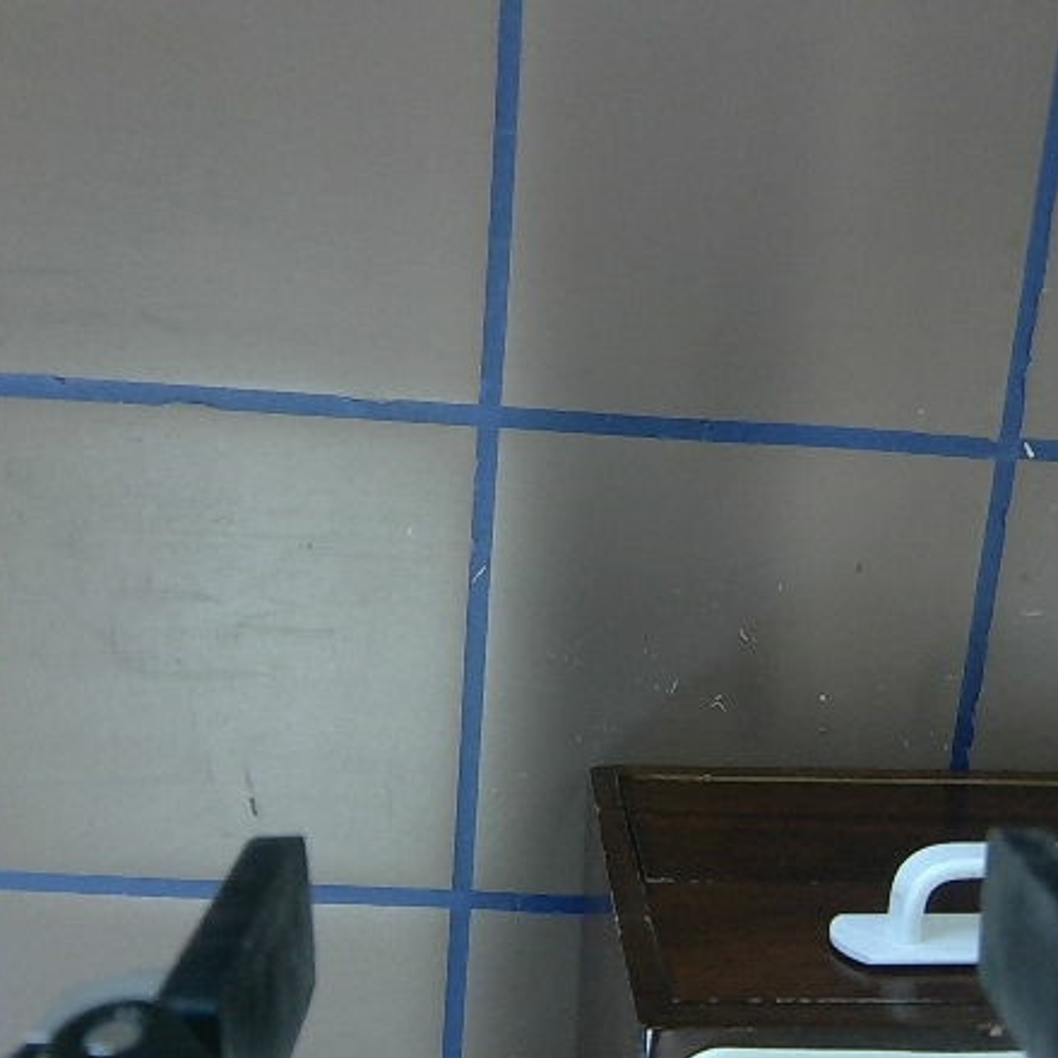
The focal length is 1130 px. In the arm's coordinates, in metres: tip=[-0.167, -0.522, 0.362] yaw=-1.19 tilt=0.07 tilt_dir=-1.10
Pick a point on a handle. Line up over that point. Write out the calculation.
Handle: pixel (907, 936)
Spot straight below the gripper: (555, 502)
Error right in the image ≈ 0.110 m
Error up in the image ≈ -0.128 m
Image right, in the arm's axes = (cos(yaw), sin(yaw)) = (cos(-1.19), sin(-1.19)) = (0.372, -0.928)
Image up, in the arm's axes = (-sin(yaw), cos(yaw)) = (0.928, 0.372)
Move = error right × image right + error up × image up = 0.110 × (0.372, -0.928) + (-0.128) × (0.928, 0.372) = (-0.078, -0.150) m
Target = tip + move = (-0.167, -0.522) + (-0.078, -0.150) = (-0.245, -0.672) m
Distance to move = √((-0.078)² + (-0.150)²) = 0.169 m
Lined up already (within 0.02 m)? 0.169 ≥ 0.02, so no
